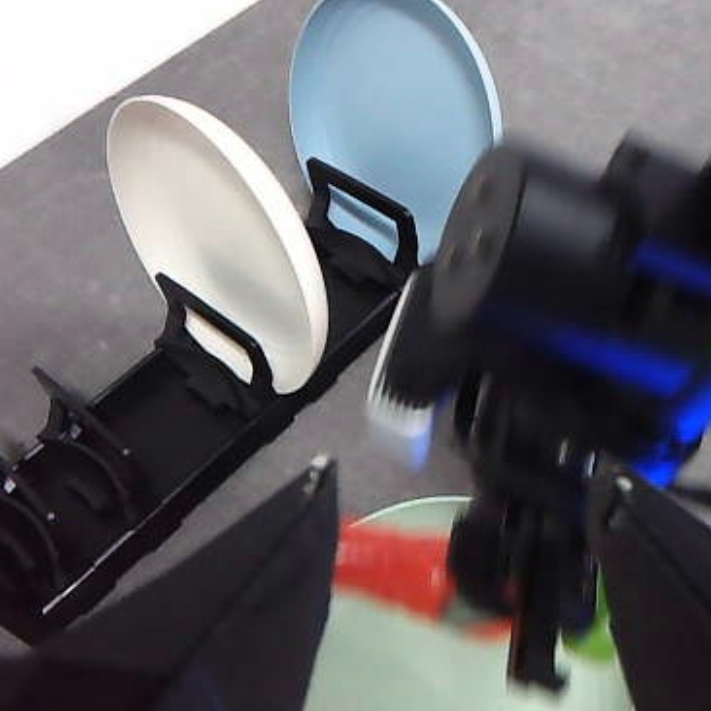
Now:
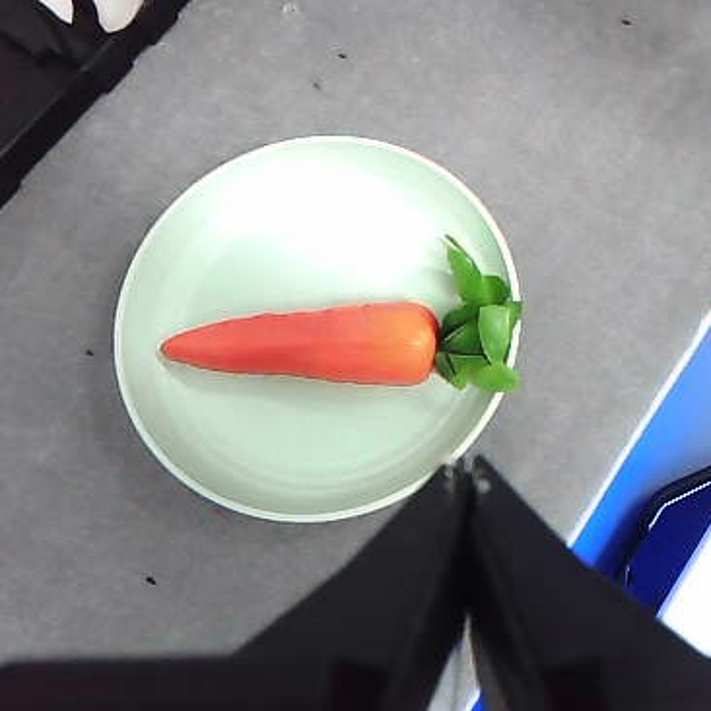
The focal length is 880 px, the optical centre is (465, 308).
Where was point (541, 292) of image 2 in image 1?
hidden
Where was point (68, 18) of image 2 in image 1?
[248, 379]
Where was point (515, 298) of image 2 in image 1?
hidden
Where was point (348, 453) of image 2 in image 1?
out of view
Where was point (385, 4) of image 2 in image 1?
hidden
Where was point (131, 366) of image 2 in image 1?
out of view
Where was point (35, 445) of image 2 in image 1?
out of view
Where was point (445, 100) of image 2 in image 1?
hidden
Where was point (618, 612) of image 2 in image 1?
on the gripper
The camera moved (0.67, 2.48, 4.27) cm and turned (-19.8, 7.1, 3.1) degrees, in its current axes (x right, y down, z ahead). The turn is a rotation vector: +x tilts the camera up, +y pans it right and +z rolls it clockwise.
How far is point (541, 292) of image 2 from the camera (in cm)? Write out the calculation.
Match in image 1: hidden, so can't triangulate
Depth ≈ 46.1 cm
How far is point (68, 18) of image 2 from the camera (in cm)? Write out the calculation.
Match in image 1: (248, 379)
Lens distortion: small
Without the rotation = (248, 379) rotated by (19.8, -7.1, -3.1) degrees = (114, 81)
Disparity in y = 81 - 18 = 63 px
Pixels from centre = 81 - 308 = -227 px
Depth = (focal length × move down - pixels from centre × move ahead) / disparity = (880 × 2.48 - (-227) × 4.27) / 63 = (2182.4 - (-969.29)) / 63 = 3151.69 / 63 = 50.0 cm
